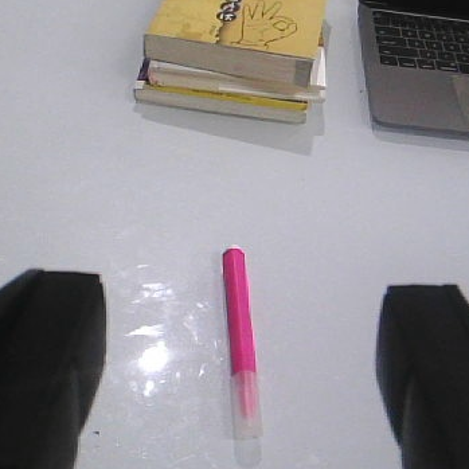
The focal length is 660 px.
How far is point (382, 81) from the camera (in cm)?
63.6
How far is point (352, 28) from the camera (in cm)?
71.3
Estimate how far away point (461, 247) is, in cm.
50.5
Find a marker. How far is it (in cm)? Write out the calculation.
Location: (242, 347)
Edges: (232, 246), (248, 438)
Size in the image = √((248 − 232)² + (438 − 246)²) = 193 px
Real size ≈ 12.7 cm
Distance from the camera = focal length × real size ÷ size in the image = 660 × 12.7 ÷ 193 = 43.4 cm
